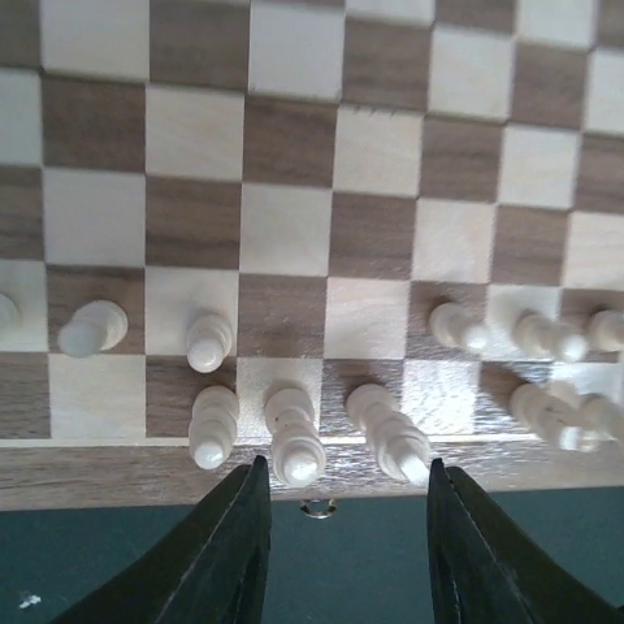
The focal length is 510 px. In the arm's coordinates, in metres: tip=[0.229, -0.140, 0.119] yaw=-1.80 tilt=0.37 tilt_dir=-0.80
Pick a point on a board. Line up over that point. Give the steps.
Board: at (315, 172)
Spot straight below the gripper: (301, 373)
Gap right in the picture ≈ 0.005 m
Gap up in the picture ≈ 0.071 m
Picture right, in the arm's axes = (cos(yaw), sin(yaw)) = (cos(-1.80), sin(-1.80)) = (-0.227, -0.974)
Picture up, in the arm's axes = (-sin(yaw), cos(yaw)) = (0.974, -0.227)
Move = gap right × picture right + gap up × picture up = 0.005 × (-0.227, -0.974) + 0.071 × (0.974, -0.227) = (0.068, -0.021) m
Goal = tip + move = (0.229, -0.140) + (0.068, -0.021) = (0.297, -0.161) m
Length of the move = √(0.068² + (-0.021)²) = 0.071 m
Lined up before the move (within 0.02 m)? 0.071 ≥ 0.02, so no
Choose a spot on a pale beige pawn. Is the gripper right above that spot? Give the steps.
Pale beige pawn: at (612, 332)
Spot straight below the gripper: (301, 373)
Gap right in the picture ≈ 0.116 m
Gap up in the picture ≈ 0.015 m
Picture right, in the arm's axes = (cos(yaw), sin(yaw)) = (cos(-1.80), sin(-1.80)) = (-0.227, -0.974)
Picture up, in the arm's axes = (-sin(yaw), cos(yaw)) = (0.974, -0.227)
Move = gap right × picture right + gap up × picture up = 0.116 × (-0.227, -0.974) + 0.015 × (0.974, -0.227) = (-0.012, -0.116) m
Goal = tip + move = (0.229, -0.140) + (-0.012, -0.116) = (0.217, -0.256) m
Length of the move = √((-0.012)² + (-0.116)²) = 0.117 m
Lined up (within 0.02 m)? 0.117 ≥ 0.02, so no
